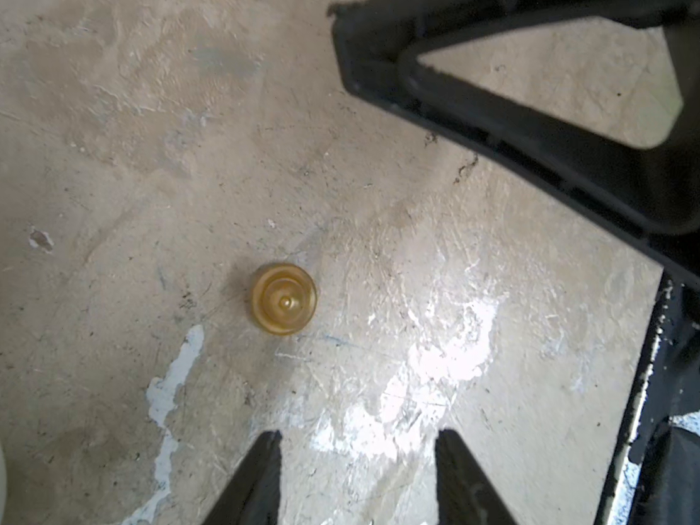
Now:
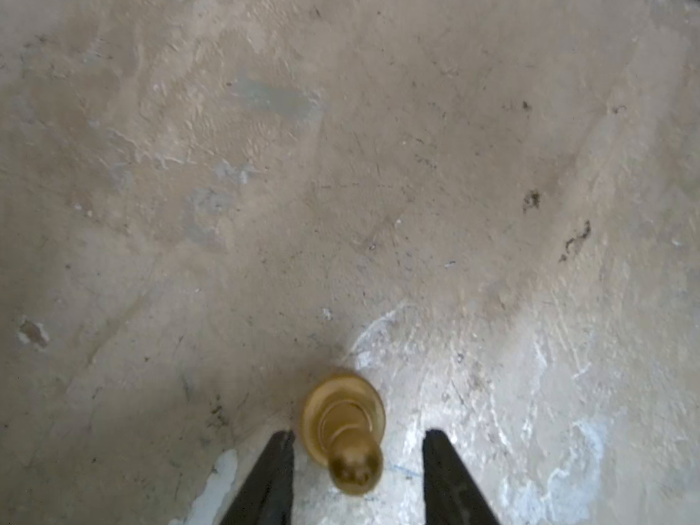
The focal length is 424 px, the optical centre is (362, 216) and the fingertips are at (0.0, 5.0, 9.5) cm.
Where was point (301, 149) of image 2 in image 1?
[248, 99]
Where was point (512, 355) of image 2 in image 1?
[418, 253]
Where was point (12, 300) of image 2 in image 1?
[24, 215]
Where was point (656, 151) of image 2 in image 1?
[529, 99]
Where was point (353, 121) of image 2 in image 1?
[289, 79]
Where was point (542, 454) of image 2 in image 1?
[443, 327]
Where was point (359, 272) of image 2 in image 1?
[296, 192]
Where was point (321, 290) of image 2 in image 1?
[266, 206]
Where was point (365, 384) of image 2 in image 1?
[302, 271]
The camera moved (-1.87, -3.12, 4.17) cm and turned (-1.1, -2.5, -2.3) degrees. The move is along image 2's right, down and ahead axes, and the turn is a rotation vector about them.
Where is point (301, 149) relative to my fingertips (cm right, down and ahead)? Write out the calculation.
Same point in image 1: (248, 99)
Lens distortion: small, but non-square pixels can throw off triangulation
Depth by eye ≈ 14.1 cm
Right of the camera = (x - centre x) × depth / focal length = (301 - 362) × 14.1 / 424 = -2.0 cm
Down from the camera = (y - centre y) × depth / focal length = (149 - 216) × 14.1 / 424 = -2.2 cm
From the fingertips = (right, down, depth) - fingertips = (-2.0, -2.2, 14.1) - (0.0, 5.0, 9.5) = (-2.0, -7.2, 4.6) cm
Between the fingers? no
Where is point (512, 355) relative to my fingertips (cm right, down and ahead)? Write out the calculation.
Same point in image 1: (418, 253)
Lens distortion: small
Without the rotation = (418, 253) rotated by (1.1, 2.5, 2.3) degrees = (435, 248)
Parallax in y = 248 - 355 = -107 px
Pixels from centre = 248 - 216 = 32 px
Depth = (focal length × move down - pixels from centre × move ahead) / parallax = (424 × (-3.12) - 32 × 4.17) / (-107) = (-1322.88 - 133.44) / (-107) = -1456.32 / (-107) = 13.6 cm
Right of the camera ≈ 4.8 cm
Down from the camera ≈ 4.2 cm
From the fingertips = (right, down, depth) - fingertips = (4.8, 4.2, 13.6) - (0.0, 5.0, 9.5) = (4.8, -0.8, 4.1) cm
Between the fingers? no
